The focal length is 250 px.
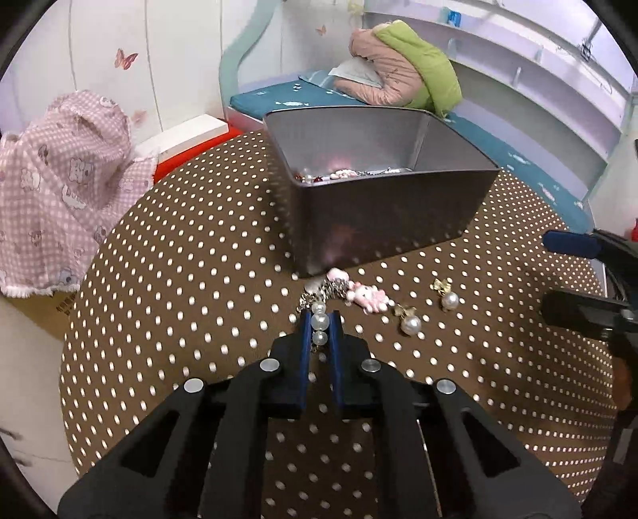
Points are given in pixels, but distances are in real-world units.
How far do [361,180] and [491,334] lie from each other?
127 mm

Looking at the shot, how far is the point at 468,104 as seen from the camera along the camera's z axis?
114.8cm

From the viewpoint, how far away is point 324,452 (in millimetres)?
87

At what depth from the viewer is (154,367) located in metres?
0.103

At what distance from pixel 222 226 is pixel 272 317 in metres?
0.080

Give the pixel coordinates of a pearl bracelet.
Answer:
[319, 320]

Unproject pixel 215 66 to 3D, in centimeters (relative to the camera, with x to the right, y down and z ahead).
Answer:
(-55.8, -102.3, 93.2)

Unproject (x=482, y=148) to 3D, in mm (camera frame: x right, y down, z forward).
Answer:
(836, -557, 959)

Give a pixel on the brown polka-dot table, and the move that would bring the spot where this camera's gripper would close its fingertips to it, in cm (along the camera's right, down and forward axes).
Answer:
(179, 279), offset (-8.9, -2.0, 0.7)

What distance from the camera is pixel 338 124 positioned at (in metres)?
0.165

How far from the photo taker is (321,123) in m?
0.160

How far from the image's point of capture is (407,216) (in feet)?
0.422

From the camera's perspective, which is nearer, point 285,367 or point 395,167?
point 285,367

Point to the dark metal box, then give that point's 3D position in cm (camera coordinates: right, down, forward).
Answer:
(382,208), at (3.1, -2.4, 11.7)

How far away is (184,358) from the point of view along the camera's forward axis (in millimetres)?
109

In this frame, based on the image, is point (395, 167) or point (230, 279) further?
point (395, 167)

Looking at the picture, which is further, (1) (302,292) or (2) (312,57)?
(2) (312,57)

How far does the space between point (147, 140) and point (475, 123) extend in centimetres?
195.9

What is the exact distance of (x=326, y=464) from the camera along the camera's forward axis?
0.083 metres

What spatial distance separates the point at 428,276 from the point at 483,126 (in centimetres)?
166.9
